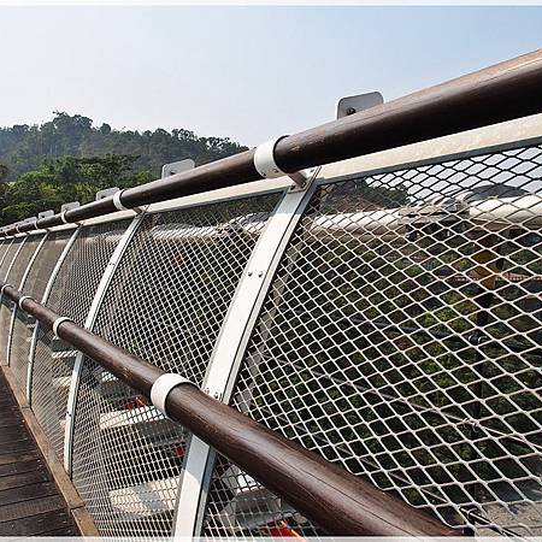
The depth of the white steel support post located at [235, 351] is 182 centimeters.
